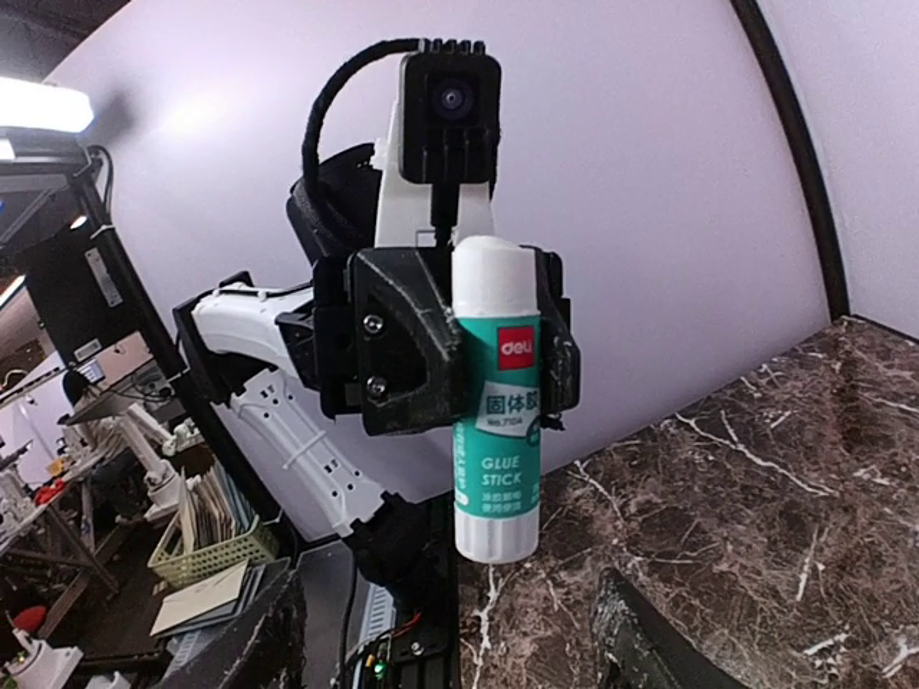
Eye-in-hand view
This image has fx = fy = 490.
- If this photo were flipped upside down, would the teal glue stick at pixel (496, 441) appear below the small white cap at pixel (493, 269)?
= no
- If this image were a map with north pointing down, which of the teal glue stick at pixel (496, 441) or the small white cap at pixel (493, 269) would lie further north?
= the teal glue stick
